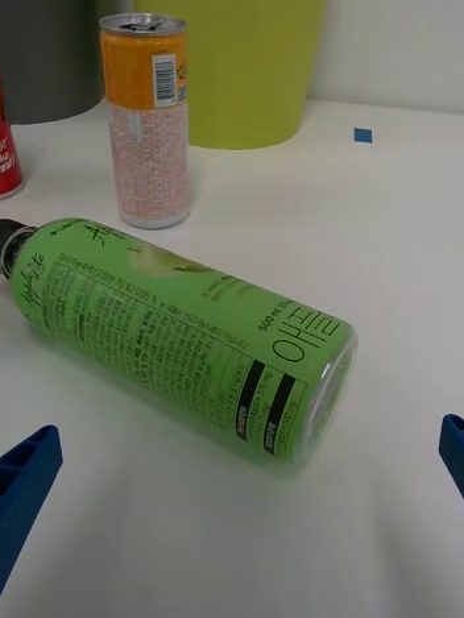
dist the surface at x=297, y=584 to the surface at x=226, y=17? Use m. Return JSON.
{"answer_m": 0.402}
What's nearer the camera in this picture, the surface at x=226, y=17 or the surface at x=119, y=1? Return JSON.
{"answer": "surface at x=226, y=17"}
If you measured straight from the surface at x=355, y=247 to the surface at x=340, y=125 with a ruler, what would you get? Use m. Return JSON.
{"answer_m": 0.243}
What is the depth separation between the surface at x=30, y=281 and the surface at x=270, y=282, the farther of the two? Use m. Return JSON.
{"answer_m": 0.087}
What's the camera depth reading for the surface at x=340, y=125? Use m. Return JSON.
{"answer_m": 0.553}
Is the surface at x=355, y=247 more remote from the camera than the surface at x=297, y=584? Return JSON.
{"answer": true}
